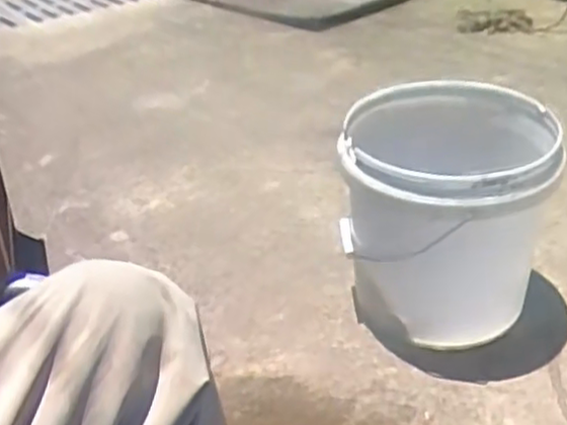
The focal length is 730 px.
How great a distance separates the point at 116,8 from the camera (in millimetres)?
2149

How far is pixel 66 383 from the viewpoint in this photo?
42.6 cm

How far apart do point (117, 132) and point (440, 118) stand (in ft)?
2.417

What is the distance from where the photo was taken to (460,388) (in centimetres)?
91.0

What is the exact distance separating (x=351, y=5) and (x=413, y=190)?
1.394 metres

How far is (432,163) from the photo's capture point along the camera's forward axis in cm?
106.0

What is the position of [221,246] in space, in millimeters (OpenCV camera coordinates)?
(-101, 55, 1184)

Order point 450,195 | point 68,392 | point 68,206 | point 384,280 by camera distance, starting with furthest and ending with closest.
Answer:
point 68,206 > point 384,280 > point 450,195 > point 68,392

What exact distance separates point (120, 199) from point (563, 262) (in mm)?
722

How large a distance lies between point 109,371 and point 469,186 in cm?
49.2

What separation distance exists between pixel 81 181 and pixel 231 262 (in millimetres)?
331

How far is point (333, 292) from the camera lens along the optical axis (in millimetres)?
1081

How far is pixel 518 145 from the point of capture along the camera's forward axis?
988mm

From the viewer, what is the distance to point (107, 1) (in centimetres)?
219.1

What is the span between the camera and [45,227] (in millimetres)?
1223

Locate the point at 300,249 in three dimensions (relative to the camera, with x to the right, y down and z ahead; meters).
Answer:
(0.026, 0.057, 1.127)

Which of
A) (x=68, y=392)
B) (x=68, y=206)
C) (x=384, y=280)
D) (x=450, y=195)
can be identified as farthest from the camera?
(x=68, y=206)

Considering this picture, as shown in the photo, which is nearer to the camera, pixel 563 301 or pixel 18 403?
pixel 18 403

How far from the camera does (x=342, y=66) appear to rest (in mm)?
1564

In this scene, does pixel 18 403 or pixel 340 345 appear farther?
pixel 340 345

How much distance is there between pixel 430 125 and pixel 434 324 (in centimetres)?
26.2

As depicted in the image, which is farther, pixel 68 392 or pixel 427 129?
pixel 427 129

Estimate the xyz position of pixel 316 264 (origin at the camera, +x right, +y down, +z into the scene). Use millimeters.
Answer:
(50, 79, 1105)
